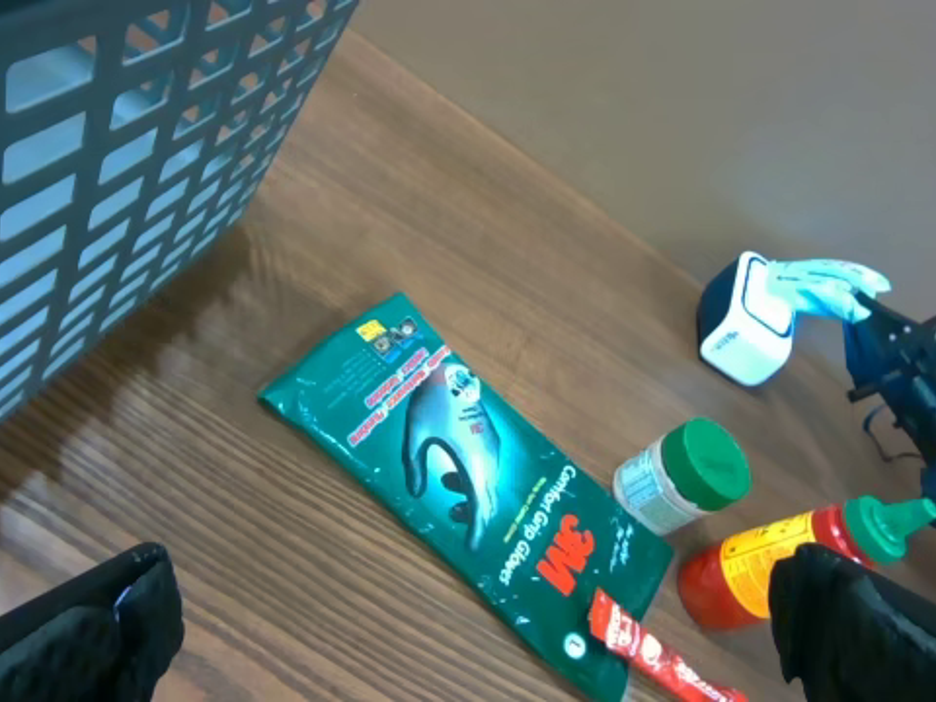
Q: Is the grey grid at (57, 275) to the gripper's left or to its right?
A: Easy: left.
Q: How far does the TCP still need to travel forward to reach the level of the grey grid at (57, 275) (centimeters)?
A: About 15.9 cm along the axis.
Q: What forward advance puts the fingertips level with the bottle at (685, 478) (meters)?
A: Looks like 0.289 m.
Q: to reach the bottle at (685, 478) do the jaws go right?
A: yes
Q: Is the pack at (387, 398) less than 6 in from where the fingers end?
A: no
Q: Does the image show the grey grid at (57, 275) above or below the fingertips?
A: The grey grid at (57, 275) appears above the fingertips in the image.
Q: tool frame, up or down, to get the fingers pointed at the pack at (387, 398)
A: In the gripper's own frame, pointing straight at the pack at (387, 398) requires the gripper to move down.
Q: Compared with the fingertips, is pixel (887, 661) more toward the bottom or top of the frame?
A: Pixel (887, 661) is closer to the bottom edge than the fingertips.
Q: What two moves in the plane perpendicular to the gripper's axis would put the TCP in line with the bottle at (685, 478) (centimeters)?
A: The gripper should go 13.9 cm to the right and 20.3 cm down.
